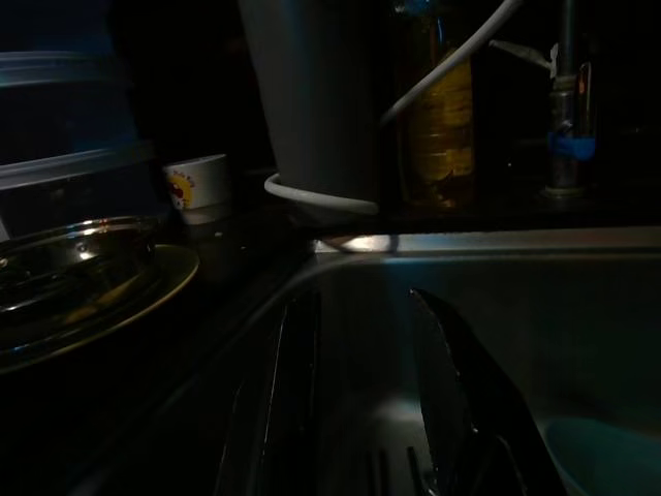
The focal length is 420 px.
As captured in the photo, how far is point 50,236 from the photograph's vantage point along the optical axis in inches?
14.56

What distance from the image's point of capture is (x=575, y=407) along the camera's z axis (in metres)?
0.39

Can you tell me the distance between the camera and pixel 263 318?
1.154 feet

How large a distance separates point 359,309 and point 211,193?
247 mm

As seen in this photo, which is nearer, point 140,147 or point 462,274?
point 462,274

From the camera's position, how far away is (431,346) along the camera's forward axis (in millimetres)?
88

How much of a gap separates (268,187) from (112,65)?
0.24m

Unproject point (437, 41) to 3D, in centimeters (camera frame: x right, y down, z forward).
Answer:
(10.3, -18.9, 40.2)

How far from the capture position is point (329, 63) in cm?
38.7

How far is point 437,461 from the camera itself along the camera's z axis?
0.08 metres

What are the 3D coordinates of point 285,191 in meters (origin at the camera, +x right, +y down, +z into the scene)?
(-0.046, -0.048, 0.430)

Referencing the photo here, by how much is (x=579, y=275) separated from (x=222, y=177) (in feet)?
1.35

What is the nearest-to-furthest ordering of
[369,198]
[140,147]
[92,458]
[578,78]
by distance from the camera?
[92,458] < [578,78] < [369,198] < [140,147]

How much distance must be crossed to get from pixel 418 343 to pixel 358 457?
1.186 feet

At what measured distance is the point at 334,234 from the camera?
0.45m

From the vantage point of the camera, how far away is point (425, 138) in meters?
0.43

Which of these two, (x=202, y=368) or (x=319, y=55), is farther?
(x=319, y=55)

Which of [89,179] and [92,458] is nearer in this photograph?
[92,458]

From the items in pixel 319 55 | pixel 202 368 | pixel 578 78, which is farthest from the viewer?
pixel 319 55

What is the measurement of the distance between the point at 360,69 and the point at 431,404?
0.38 m

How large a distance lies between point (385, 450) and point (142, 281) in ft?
0.94

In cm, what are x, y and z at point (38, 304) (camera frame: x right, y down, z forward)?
(-17.3, 3.9, 24.6)

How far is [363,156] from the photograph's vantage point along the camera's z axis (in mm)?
426
